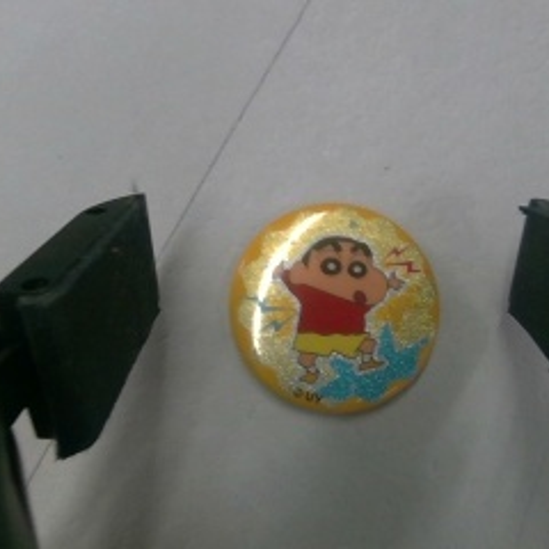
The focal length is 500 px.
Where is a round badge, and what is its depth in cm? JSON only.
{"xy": [332, 289], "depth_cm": 10.3}
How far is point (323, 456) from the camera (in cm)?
10.1
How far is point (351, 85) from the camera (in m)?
0.12
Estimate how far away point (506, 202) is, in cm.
11.8
